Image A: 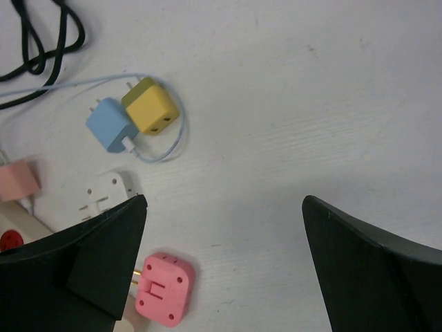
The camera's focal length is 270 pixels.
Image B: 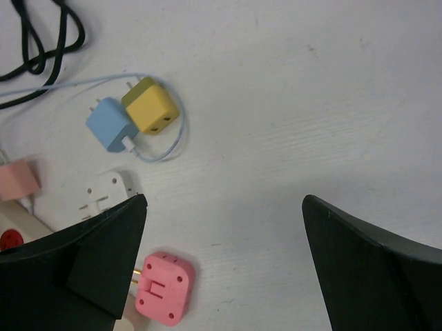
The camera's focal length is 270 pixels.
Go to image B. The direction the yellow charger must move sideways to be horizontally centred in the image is right.
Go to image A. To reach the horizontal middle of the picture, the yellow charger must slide right.
